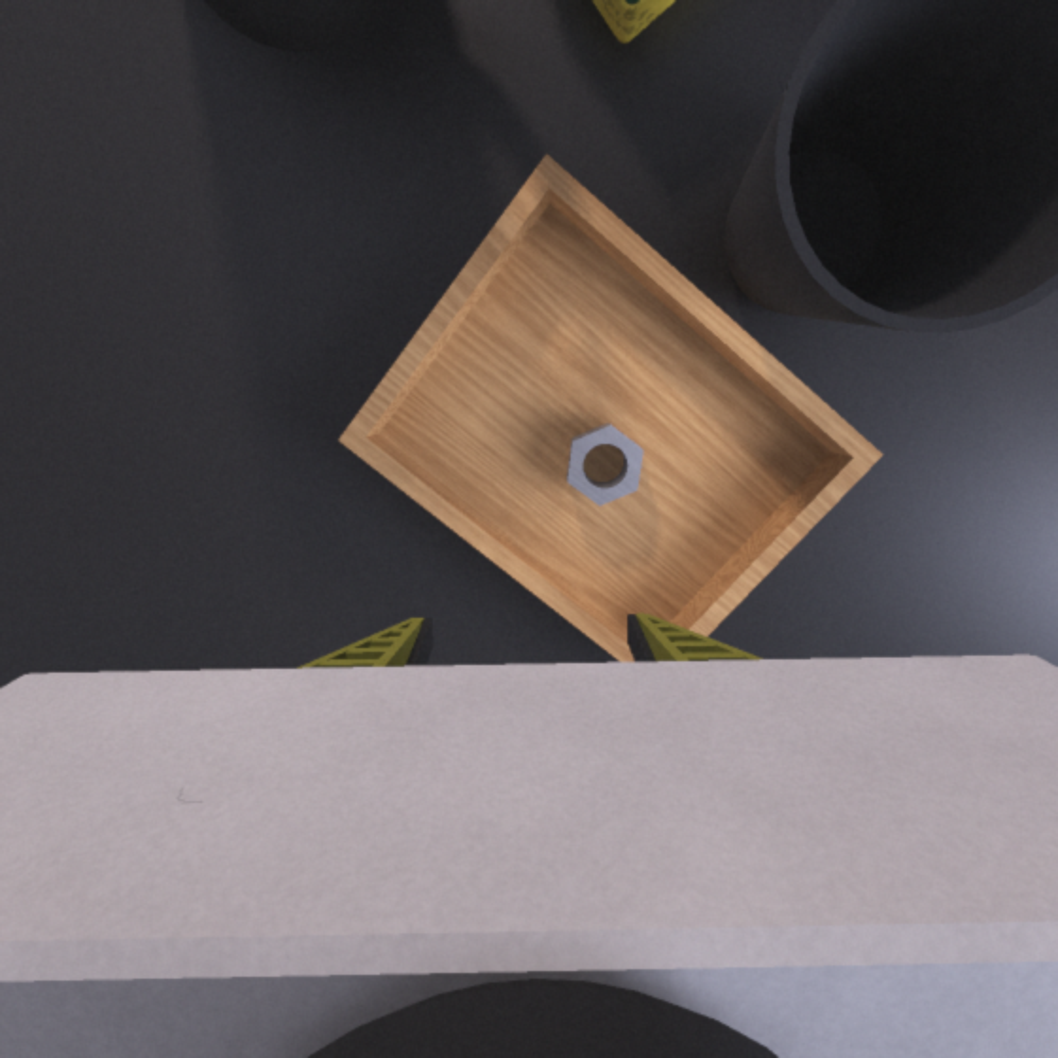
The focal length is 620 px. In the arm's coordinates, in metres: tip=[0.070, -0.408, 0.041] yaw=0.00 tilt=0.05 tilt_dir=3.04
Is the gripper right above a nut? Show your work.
Nut: at (620, 480)
Going straight down, the gripper lands at: (540, 529)
Error right in the image ~ 0.030 m
Error up in the image ~ 0.021 m
Image right, in the arm's axes = (cos(yaw), sin(yaw)) = (cos(0.00), sin(0.00)) = (1.000, 0.000)
Image up, in the arm's axes = (-sin(yaw), cos(yaw)) = (0.000, 1.000)
Move = error right * image right + error up * image up = 0.030 * (1.000, 0.000) + 0.021 * (0.000, 1.000) = (0.030, 0.021) m
Target = tip + move = (0.070, -0.408) + (0.030, 0.021) = (0.100, -0.387) m
Distance to move = sqrt(0.030**2 + 0.021**2) = 0.037 m
Lined up (within 0.02 m)? 0.037 >= 0.02, so no
